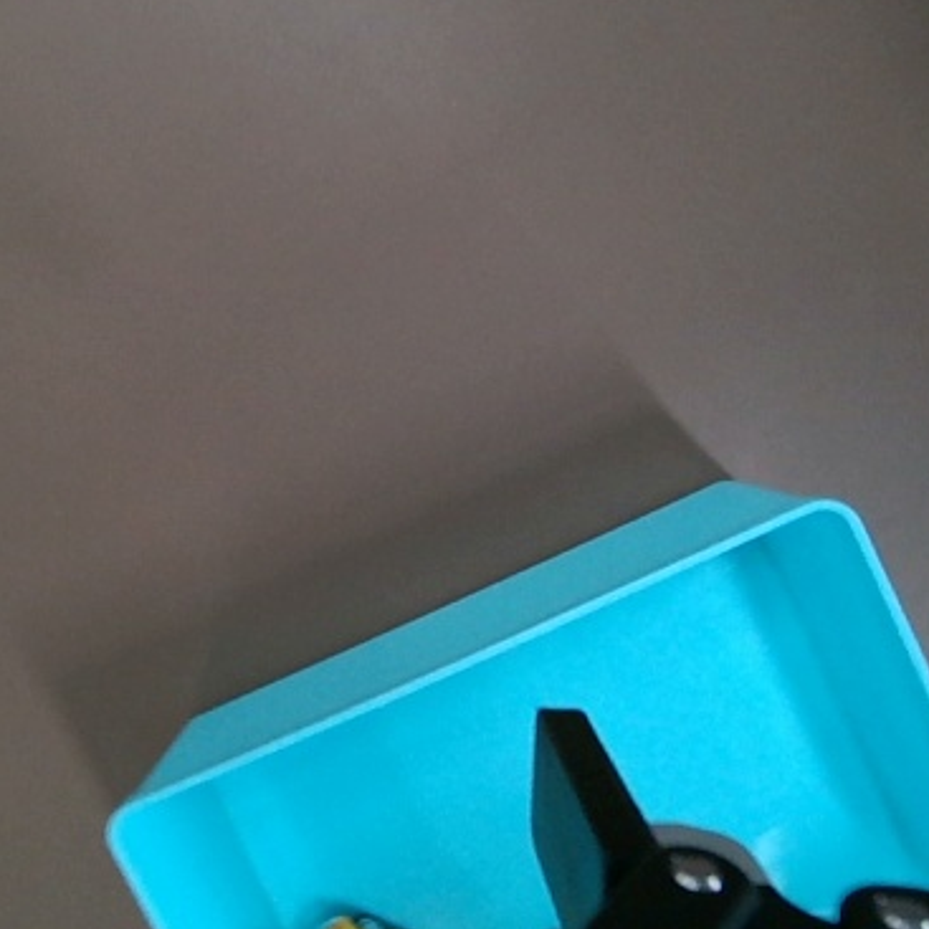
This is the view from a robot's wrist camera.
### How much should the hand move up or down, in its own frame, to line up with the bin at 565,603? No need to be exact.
You'd move 6 cm down.

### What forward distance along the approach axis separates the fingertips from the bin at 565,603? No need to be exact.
22 cm more.

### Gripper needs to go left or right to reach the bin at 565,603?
right

